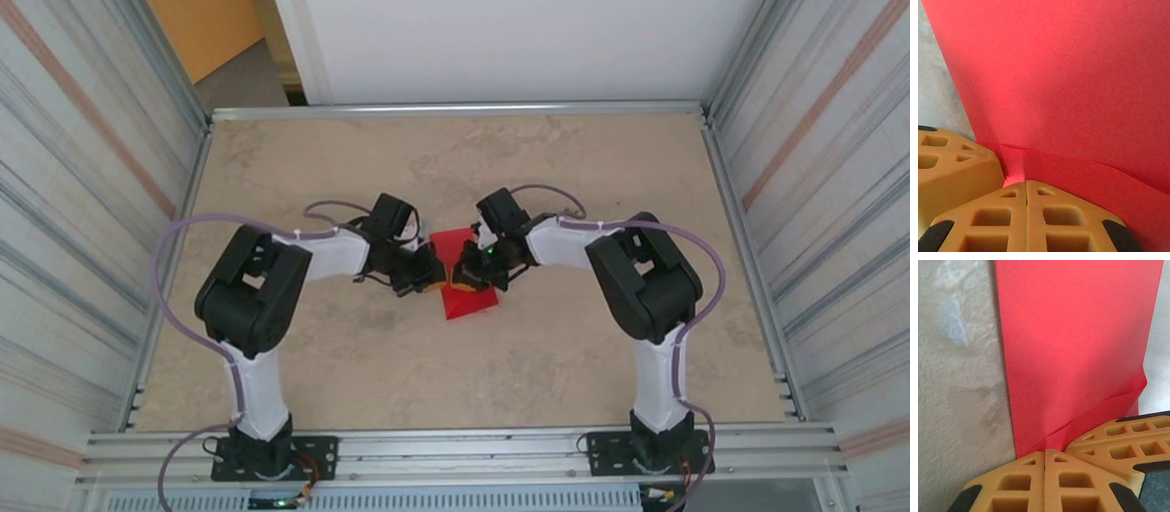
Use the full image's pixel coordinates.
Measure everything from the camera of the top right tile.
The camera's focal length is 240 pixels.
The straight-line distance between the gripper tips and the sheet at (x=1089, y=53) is 0.062 meters.
